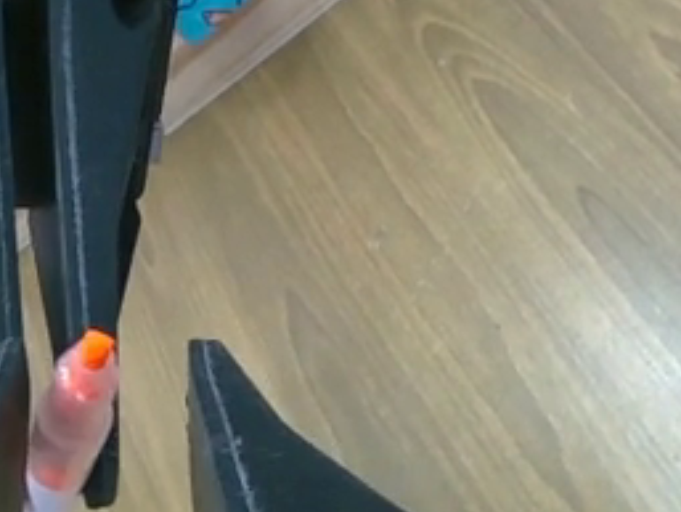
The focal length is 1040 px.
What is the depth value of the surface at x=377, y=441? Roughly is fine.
50 cm
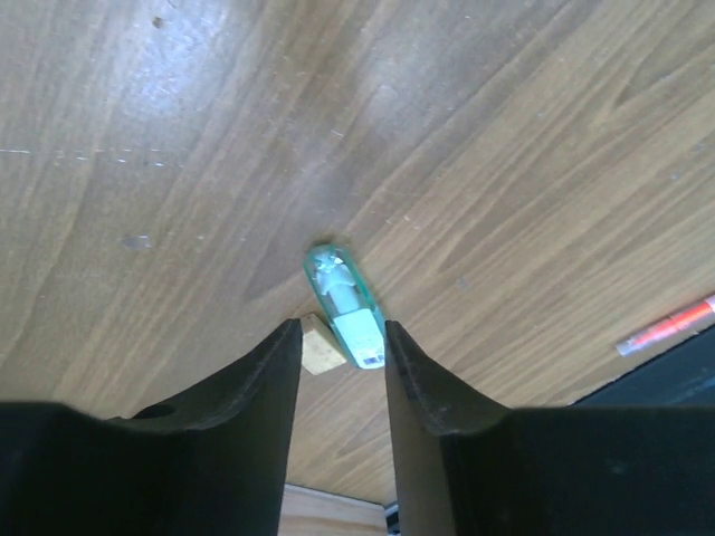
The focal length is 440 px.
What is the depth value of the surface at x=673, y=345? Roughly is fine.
28 cm
